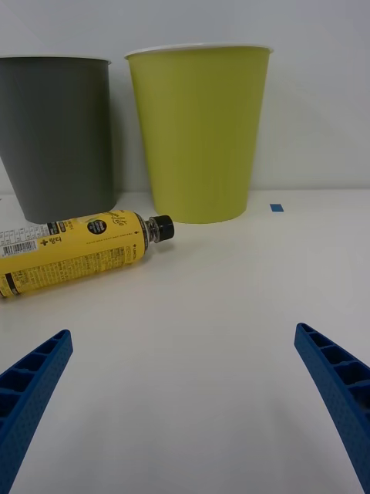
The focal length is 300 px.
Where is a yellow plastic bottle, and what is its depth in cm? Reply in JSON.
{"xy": [35, 256], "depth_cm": 29.2}
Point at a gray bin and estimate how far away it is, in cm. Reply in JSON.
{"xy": [55, 143], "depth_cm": 43.0}
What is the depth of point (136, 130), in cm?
57.8
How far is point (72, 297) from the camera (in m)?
0.309
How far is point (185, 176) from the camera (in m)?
0.437
